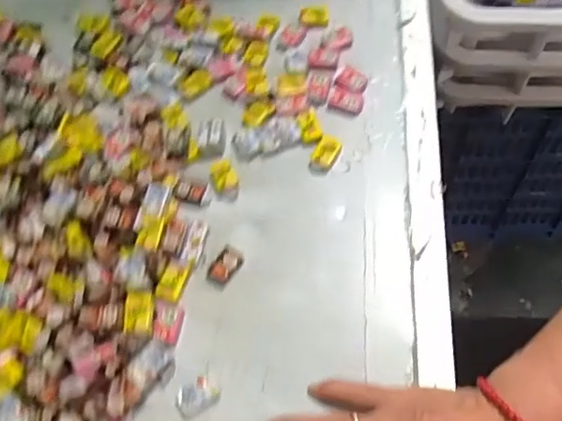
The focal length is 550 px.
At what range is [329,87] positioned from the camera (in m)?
0.473

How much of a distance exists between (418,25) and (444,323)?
0.277 metres

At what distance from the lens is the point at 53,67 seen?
20.33 inches

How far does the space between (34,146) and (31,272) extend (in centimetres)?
10.7

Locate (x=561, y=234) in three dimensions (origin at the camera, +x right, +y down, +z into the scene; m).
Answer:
(0.585, 0.051, 1.081)

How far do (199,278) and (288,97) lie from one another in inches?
6.77

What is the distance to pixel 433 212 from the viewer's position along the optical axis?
0.403m

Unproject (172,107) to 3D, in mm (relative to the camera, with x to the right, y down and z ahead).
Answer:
(-86, -83, 469)

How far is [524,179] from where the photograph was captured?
3.030ft

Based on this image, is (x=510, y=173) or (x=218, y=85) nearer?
(x=218, y=85)

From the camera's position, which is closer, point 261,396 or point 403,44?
point 261,396

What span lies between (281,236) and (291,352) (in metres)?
0.087

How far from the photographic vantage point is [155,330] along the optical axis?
38.8 cm

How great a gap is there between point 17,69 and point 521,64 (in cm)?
51.9

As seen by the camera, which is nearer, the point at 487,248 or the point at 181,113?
the point at 181,113

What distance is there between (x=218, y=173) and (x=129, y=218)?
7.5 centimetres

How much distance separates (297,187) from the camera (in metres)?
0.431

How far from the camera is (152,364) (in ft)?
1.207

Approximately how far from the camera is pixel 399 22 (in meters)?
0.505

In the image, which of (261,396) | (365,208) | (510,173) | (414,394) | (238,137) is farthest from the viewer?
(510,173)

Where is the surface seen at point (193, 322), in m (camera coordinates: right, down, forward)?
(-0.061, 0.081, 0.396)

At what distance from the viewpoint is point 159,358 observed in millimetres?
370

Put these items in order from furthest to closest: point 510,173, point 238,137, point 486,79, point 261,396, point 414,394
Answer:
point 510,173 > point 486,79 > point 238,137 > point 261,396 > point 414,394
